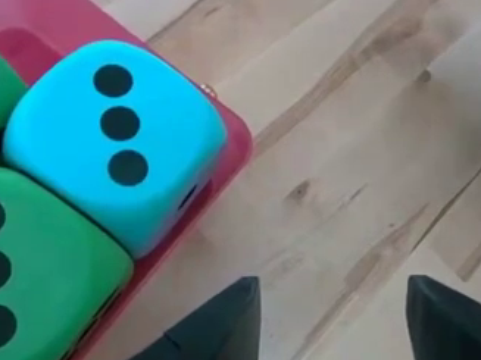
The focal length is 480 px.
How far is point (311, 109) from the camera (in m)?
0.339
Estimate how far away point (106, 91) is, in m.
0.216
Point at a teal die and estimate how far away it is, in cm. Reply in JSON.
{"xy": [115, 132], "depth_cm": 21.1}
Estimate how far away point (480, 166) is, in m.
0.367
